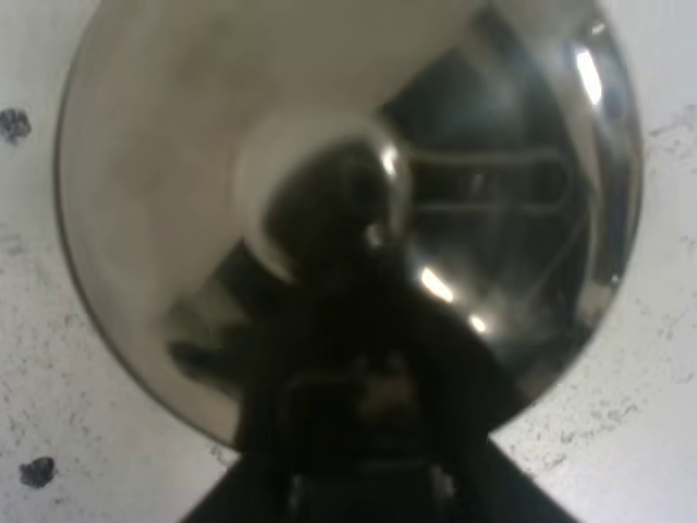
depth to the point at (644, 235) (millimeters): 168
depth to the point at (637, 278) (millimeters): 170
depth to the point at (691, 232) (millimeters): 167
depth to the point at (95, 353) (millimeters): 186
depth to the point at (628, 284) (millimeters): 170
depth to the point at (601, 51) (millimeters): 161
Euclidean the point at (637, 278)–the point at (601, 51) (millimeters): 57
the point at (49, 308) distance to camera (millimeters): 186
